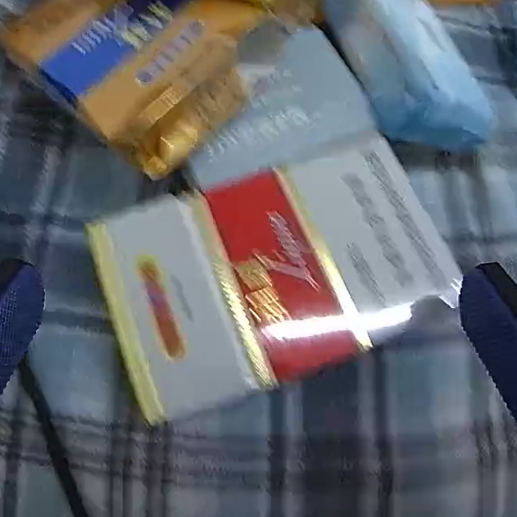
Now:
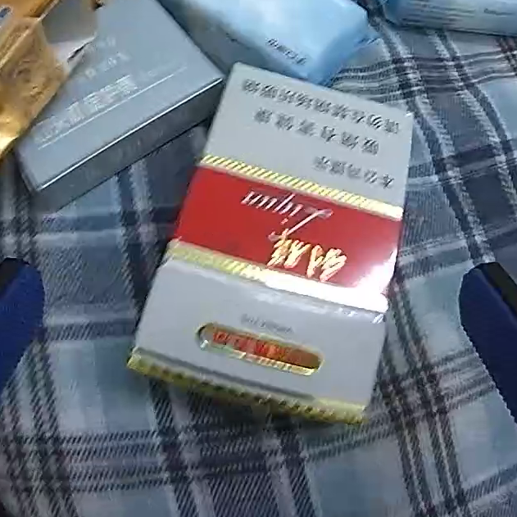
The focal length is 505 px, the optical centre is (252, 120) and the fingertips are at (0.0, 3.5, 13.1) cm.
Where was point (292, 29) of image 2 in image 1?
[450, 90]
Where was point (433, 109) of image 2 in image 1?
out of view
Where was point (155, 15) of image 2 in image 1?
[328, 54]
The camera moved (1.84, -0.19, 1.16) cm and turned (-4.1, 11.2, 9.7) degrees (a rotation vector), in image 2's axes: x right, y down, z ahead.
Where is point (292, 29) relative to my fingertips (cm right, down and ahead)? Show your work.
Match in image 1: (450, 90)
Lens distortion: too large to triangulate
Depth ≈ 16.1 cm
Right of the camera = (x - centre x) * depth / focal length = (292 - 252) * 16.1 / 505 = 1.3 cm
Down from the camera = (y - centre y) * depth / focal length = (29 - 120) * 16.1 / 505 = -2.9 cm
From the fingertips = (right, down, depth) - fingertips = (1.3, -2.9, 16.1) - (0.0, 3.5, 13.1) = (1.3, -6.4, 3.0) cm
Between the fingers? no
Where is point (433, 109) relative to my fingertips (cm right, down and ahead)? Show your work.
Match in image 1: out of view, so can't triangulate
Depth ≈ 17.4 cm
Right of the camera ≈ 6.5 cm
Down from the camera ≈ -0.4 cm
From the fingertips = (right, down, depth) - fingertips = (6.5, -0.4, 17.4) - (0.0, 3.5, 13.1) = (6.5, -3.9, 4.3) cm
Between the fingers? no
